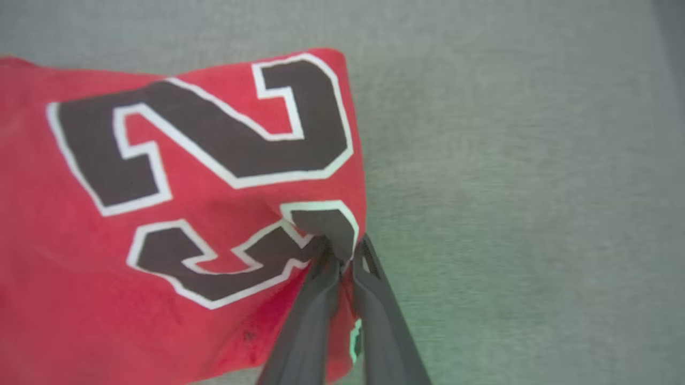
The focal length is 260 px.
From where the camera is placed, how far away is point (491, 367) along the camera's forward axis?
0.426 ft

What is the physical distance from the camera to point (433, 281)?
134 mm

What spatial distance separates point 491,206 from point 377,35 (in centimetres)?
12.1

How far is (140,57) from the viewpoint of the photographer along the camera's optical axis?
161 millimetres

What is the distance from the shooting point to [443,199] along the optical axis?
0.460 ft

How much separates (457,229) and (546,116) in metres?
0.085

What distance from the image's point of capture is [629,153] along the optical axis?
5.70 inches

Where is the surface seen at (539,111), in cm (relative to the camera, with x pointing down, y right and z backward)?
(-5.8, 11.3, -14.8)

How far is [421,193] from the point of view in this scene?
0.141m

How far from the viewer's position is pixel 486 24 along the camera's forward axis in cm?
15.9

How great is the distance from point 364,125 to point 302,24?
0.079 meters

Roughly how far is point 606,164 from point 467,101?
86mm

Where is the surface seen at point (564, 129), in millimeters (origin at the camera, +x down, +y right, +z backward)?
(-47, 126, -147)

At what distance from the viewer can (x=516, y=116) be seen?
0.148 m
